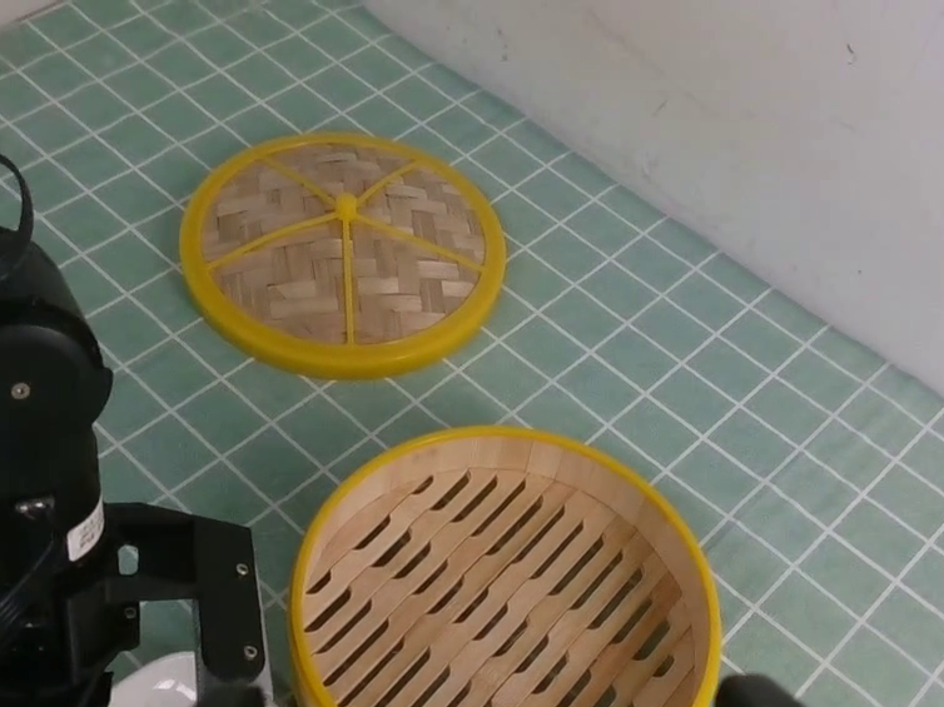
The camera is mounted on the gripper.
Operator: Does moving the woven lid at (338, 233) a short way to the left in the image take it farther from the small white label at (88, 533)?
Robot: no
Operator: If I pad the canvas so the small white label at (88, 533) ends up centred, which side needs the extra padding, left or right?
Robot: left
